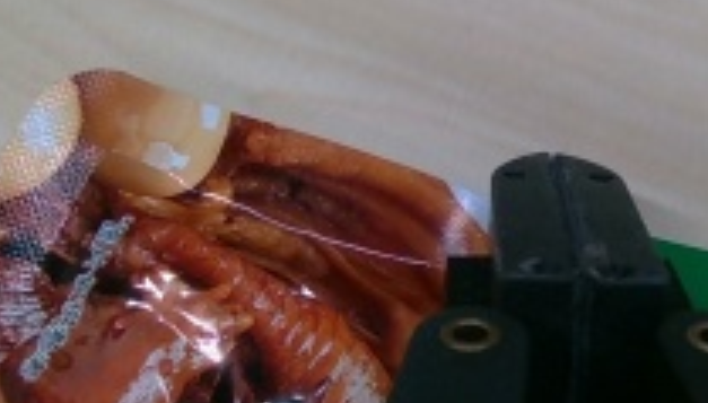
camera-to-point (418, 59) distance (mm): 138
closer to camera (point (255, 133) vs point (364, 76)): point (255, 133)
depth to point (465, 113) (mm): 130
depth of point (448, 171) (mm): 124
